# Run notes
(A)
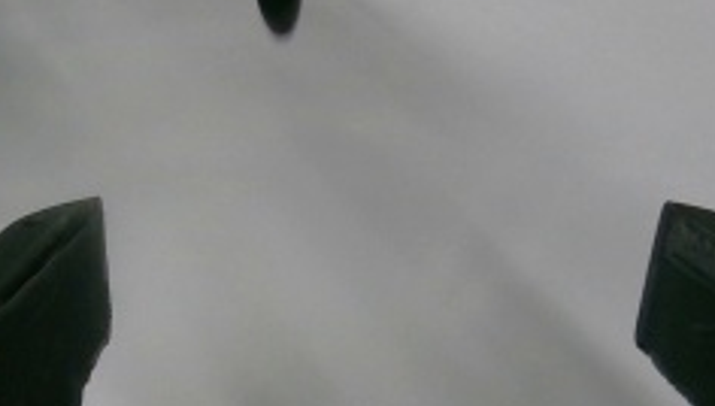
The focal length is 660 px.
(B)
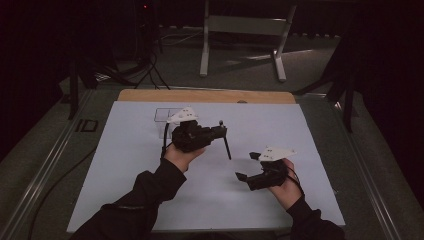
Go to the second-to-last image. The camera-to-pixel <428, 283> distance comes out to 8.2 in.
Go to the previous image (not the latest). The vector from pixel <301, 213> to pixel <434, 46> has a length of 4.0 in.
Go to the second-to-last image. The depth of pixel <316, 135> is 9.7 in.
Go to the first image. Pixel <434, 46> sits 11.0 in from the camera.
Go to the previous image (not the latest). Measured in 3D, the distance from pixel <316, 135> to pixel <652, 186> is 4.7 in.
